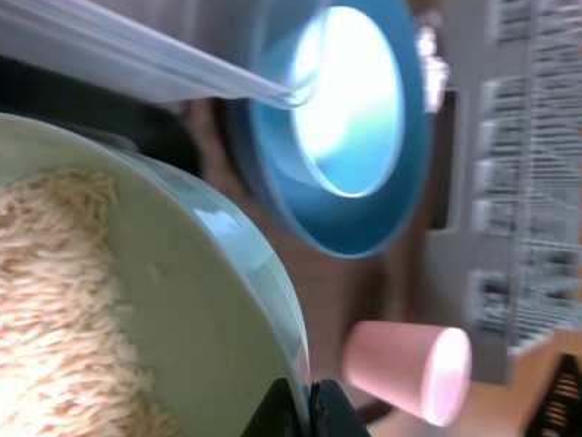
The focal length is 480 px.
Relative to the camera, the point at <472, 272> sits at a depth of 47.8 cm.
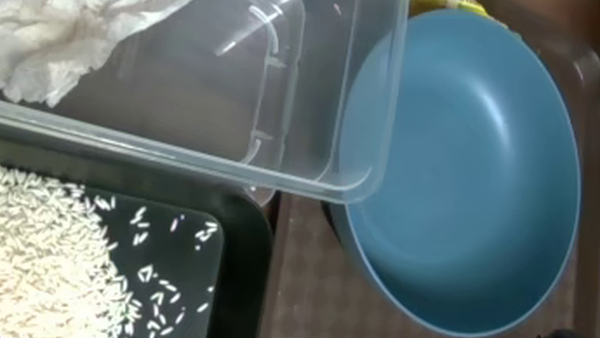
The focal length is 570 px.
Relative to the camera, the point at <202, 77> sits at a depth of 31.8 cm.
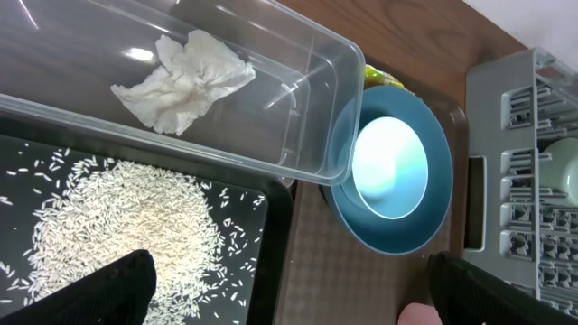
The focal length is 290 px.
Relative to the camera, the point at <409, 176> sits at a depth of 38.2 cm.
